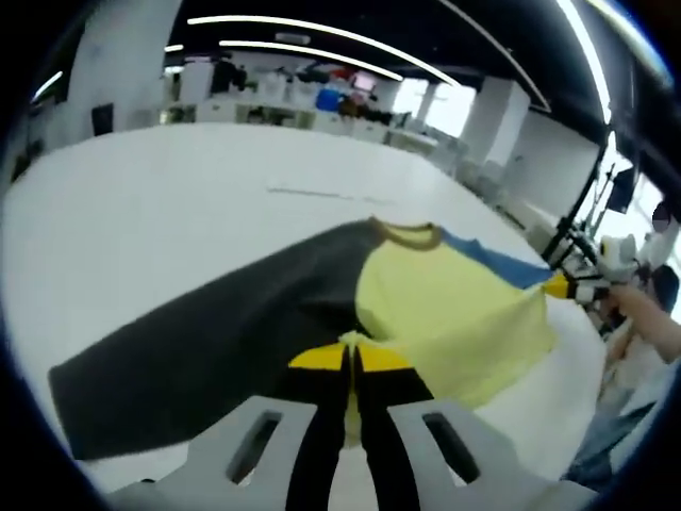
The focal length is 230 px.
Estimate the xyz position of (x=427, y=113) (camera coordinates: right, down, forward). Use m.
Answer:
(1.912, -3.329, 4.595)

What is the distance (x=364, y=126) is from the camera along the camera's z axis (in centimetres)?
208.0

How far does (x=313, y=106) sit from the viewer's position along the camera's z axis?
1.96m

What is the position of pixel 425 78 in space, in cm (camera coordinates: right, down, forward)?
(195.1, -439.3, 435.0)

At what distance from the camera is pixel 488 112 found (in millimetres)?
2909

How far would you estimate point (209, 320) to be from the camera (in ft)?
0.49

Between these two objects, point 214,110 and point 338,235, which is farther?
point 214,110

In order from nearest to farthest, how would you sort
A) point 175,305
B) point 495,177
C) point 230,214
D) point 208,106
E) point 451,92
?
point 175,305 < point 230,214 < point 208,106 < point 495,177 < point 451,92

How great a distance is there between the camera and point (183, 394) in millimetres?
98

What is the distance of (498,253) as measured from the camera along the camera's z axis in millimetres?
413

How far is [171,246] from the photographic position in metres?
0.19

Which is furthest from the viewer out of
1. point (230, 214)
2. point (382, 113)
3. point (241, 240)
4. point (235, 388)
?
point (382, 113)

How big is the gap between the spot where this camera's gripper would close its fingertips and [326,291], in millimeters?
88

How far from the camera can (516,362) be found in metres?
0.19

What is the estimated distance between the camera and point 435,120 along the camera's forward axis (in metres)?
4.47

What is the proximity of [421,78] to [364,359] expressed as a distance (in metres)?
6.50

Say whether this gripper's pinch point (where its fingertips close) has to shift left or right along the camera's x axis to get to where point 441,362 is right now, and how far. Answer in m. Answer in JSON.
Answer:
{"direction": "right", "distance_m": 0.079}

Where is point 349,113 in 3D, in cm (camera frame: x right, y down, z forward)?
(0.3, -139.2, 202.7)

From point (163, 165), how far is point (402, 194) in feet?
1.79

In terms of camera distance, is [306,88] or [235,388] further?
[306,88]

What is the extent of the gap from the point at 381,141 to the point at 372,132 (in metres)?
0.15

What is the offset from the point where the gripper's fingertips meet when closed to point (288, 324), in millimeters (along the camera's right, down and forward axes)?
(-47, 11, 51)

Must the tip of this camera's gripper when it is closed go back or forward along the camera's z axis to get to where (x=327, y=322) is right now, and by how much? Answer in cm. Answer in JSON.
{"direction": "forward", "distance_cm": 6.3}

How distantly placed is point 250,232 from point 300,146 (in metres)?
0.45

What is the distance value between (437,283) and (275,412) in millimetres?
257

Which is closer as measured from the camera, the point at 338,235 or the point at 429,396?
the point at 429,396

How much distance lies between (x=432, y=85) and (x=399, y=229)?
601.7 cm
